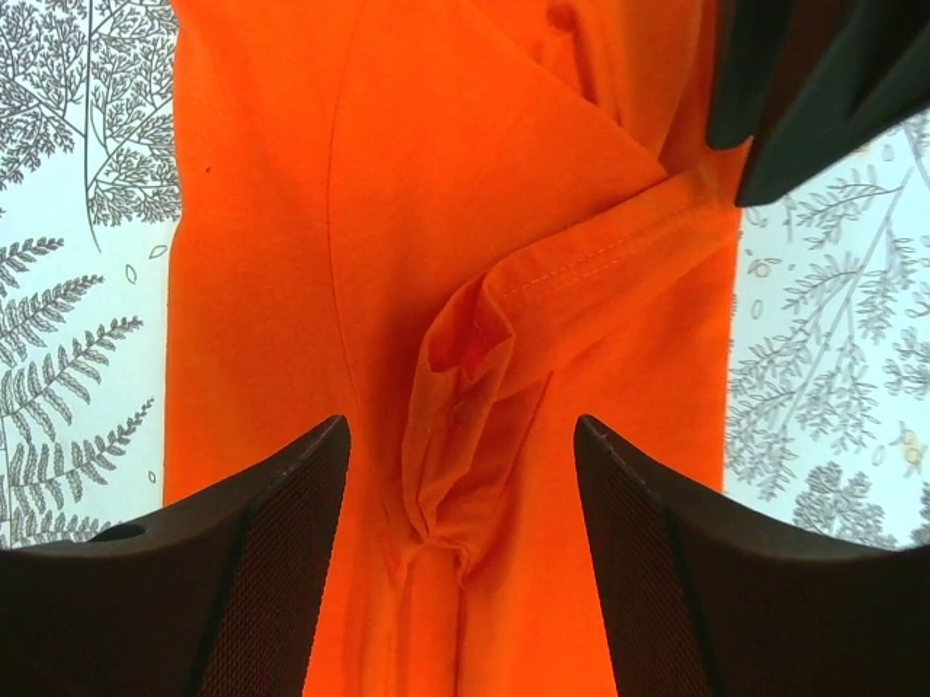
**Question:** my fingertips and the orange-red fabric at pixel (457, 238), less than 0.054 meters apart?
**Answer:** No.

